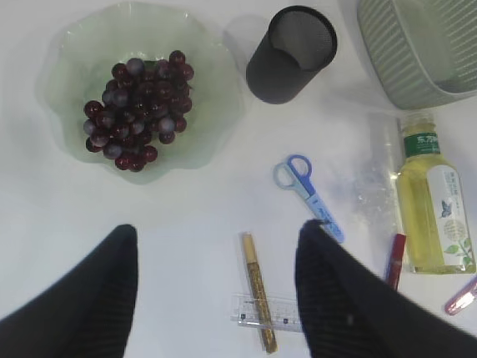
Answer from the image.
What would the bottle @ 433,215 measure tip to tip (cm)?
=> 20.3
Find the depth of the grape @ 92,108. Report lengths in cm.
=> 42.1
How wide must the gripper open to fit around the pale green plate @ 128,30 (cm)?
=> 23.2
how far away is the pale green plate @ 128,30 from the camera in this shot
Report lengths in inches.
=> 20.0
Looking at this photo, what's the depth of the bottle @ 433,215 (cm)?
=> 49.6
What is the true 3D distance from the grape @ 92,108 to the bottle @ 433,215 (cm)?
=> 41.4
